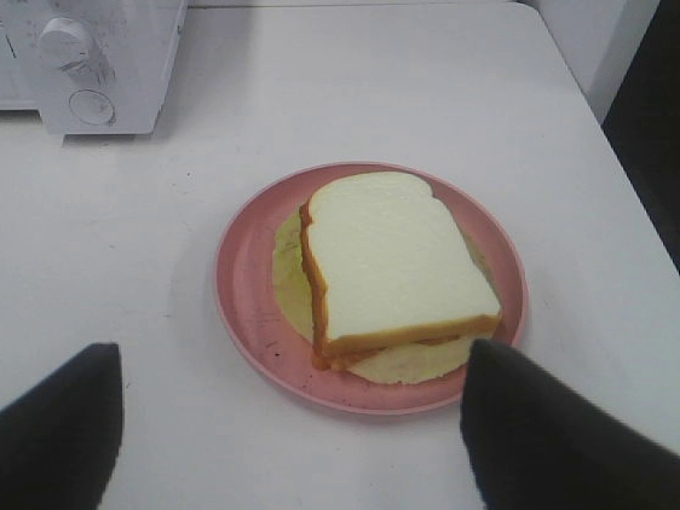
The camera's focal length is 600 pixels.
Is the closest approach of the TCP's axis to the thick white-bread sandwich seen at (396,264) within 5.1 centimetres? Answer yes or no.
No.
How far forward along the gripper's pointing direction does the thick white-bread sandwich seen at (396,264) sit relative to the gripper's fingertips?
24.1 centimetres.
